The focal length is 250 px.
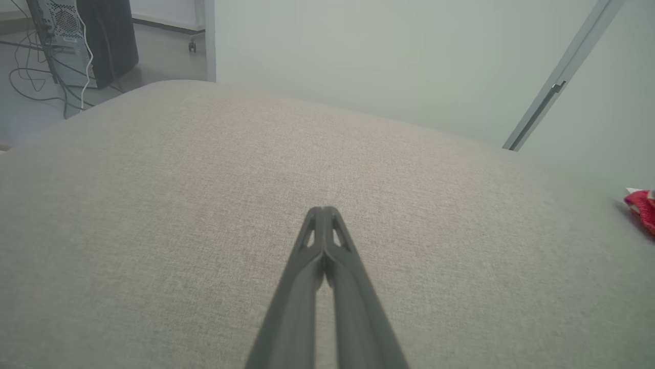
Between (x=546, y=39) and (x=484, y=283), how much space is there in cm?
75.5

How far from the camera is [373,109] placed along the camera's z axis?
0.750 meters

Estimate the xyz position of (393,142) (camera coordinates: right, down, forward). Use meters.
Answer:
(0.106, -0.056, 0.388)

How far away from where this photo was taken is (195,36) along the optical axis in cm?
224.4

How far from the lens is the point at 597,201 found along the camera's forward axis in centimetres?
38.5

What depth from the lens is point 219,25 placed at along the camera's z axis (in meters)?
0.628

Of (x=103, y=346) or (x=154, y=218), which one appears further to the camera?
(x=154, y=218)

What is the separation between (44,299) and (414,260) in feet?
0.856

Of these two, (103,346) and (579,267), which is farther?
(579,267)

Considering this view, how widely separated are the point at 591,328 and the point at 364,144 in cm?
29.4

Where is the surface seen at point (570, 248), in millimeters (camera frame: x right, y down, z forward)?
(272, 77, 266)

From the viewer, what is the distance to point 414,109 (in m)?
0.748

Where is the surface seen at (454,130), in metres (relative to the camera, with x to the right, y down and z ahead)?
(0.403, -0.149, 0.776)

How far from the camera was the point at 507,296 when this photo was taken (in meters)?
0.209

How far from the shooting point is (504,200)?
310mm

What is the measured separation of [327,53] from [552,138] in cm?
76.5

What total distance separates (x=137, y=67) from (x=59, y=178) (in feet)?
6.352

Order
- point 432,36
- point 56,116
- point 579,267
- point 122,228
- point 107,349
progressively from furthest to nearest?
point 56,116 → point 432,36 → point 579,267 → point 122,228 → point 107,349

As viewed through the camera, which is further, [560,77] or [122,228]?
[560,77]

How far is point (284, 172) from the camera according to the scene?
10.73 inches

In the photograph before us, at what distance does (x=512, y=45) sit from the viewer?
0.635m

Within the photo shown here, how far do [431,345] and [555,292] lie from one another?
144mm

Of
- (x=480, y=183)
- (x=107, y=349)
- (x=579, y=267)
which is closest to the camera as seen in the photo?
(x=107, y=349)
